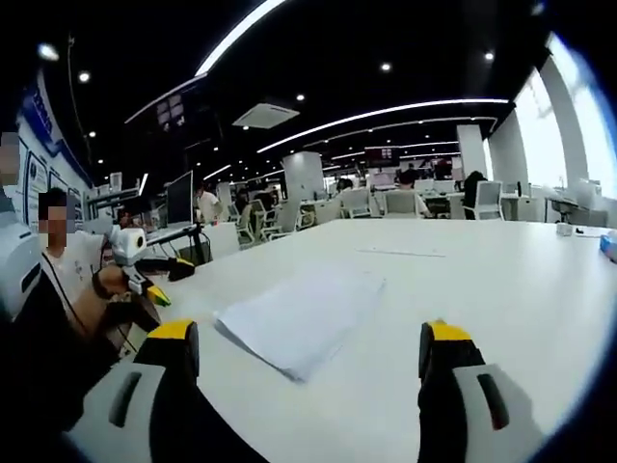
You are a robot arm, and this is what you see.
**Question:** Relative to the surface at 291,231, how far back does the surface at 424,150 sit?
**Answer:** About 9.2 ft

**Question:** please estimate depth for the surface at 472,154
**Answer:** About 12.1 ft

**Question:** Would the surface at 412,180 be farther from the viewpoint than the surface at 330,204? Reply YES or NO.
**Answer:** NO

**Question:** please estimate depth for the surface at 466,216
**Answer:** About 6.8 ft

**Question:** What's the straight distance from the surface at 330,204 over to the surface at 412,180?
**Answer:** About 5.7 ft

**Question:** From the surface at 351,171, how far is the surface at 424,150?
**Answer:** About 8.1 ft

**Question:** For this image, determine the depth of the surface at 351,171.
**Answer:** About 17.6 ft

